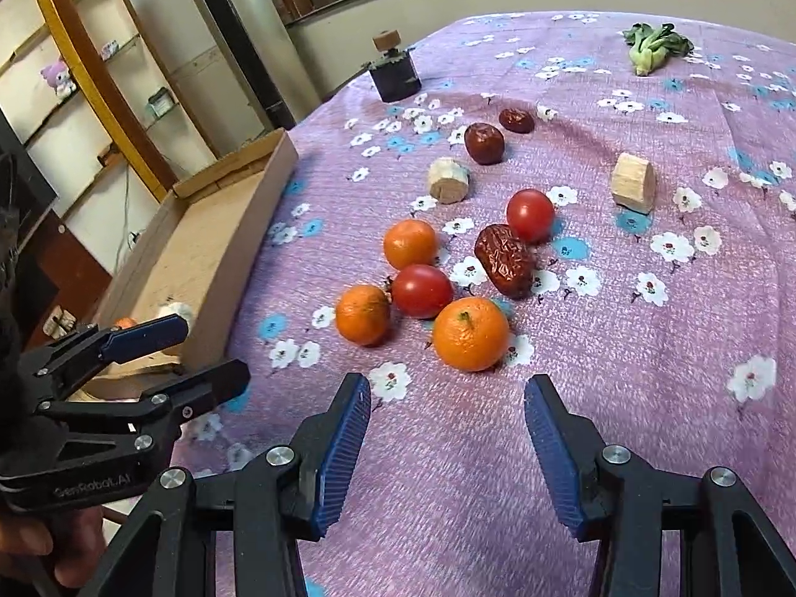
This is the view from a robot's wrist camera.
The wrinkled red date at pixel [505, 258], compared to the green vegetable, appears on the left side in the image.
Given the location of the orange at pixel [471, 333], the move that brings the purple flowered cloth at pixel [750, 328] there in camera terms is 0.137m left, 0.000m down and 0.027m forward.
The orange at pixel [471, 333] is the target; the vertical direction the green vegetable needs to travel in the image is down.
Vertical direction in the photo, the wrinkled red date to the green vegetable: up.
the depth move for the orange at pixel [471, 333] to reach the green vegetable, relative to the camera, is farther
